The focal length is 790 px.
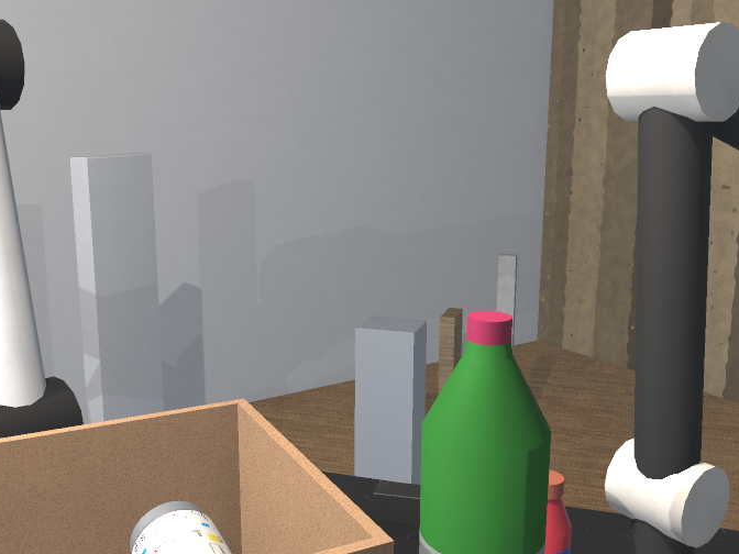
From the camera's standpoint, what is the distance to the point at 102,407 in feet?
6.554

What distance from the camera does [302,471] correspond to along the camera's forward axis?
0.623 meters

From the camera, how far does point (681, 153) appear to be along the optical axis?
586 mm

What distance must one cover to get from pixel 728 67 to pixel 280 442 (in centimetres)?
45.5

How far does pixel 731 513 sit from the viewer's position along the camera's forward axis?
8.534 ft

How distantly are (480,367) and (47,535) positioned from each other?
1.430 ft

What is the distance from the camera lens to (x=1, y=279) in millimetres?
808

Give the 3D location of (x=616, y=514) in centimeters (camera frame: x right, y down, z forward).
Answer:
(28.1, 27.1, 89.7)

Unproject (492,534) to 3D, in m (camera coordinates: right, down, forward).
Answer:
(0.079, 0.167, 0.511)

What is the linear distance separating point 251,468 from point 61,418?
0.239m

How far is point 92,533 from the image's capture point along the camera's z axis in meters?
0.719

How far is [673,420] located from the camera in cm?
63.9

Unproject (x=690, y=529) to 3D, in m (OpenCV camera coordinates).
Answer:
(0.262, 0.206, 0.644)

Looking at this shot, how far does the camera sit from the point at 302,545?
63.7 cm

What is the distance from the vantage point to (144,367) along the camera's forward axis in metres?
2.168
